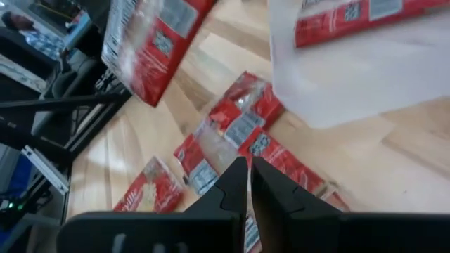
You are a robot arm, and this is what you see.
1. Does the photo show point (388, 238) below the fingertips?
Yes.
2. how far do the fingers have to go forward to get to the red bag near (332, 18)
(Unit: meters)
Still 0.218 meters.
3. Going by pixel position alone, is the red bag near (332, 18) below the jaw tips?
No.
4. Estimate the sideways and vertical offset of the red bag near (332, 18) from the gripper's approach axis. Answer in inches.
You'd move 4.7 inches to the right and 3.3 inches up.
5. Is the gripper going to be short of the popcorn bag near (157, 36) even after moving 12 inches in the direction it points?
No.
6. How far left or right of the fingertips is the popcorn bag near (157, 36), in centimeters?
8.2 centimeters to the left, more or less.
